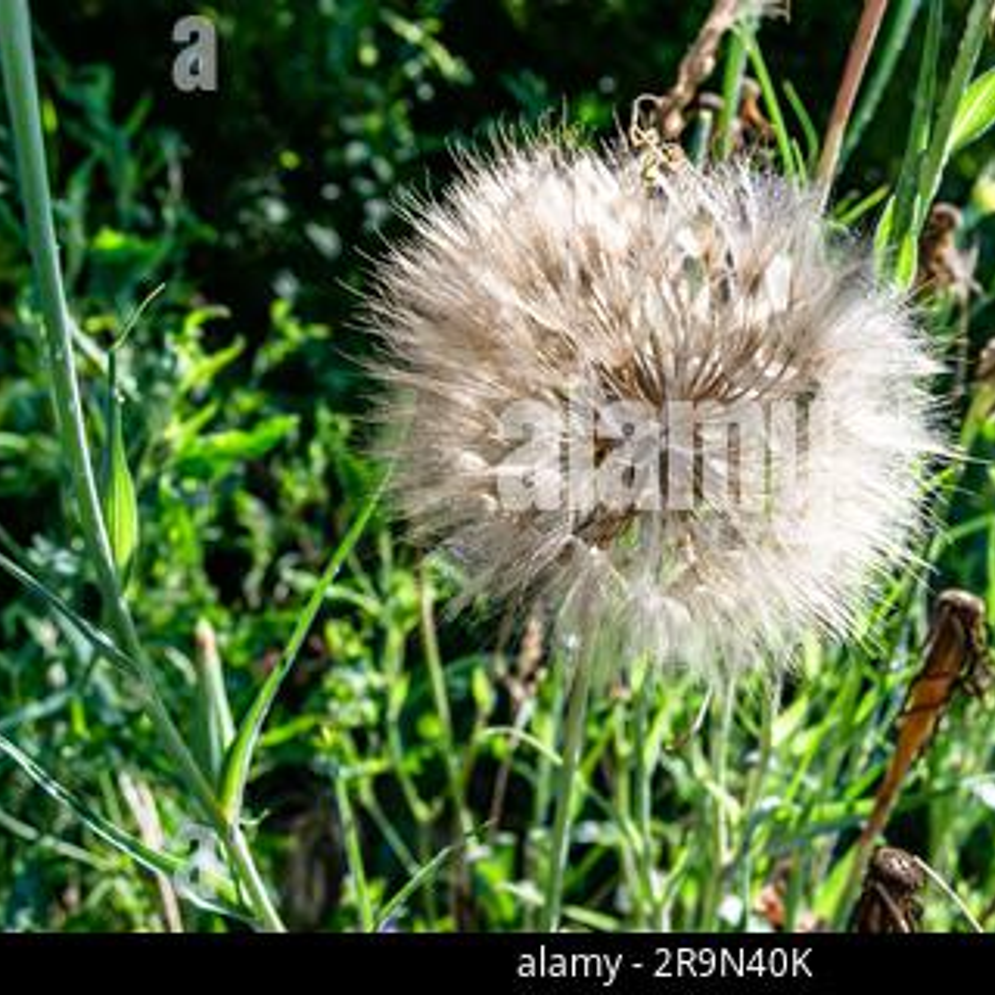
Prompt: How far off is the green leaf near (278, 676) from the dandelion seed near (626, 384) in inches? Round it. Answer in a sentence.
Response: Taking depth into account, the dandelion seed near (626, 384) and the green leaf near (278, 676) are 3 in apart.

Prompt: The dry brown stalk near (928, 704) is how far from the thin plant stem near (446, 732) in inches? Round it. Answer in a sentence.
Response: The thin plant stem near (446, 732) and the dry brown stalk near (928, 704) sit about 6 in from each other.

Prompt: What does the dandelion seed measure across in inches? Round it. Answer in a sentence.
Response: From the image, the width of the dandelion seed is estimated at 4 in.

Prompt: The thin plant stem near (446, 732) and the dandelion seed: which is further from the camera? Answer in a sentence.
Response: Of the thin plant stem near (446, 732) and the dandelion seed, the more distant from the viewpoint is the thin plant stem.

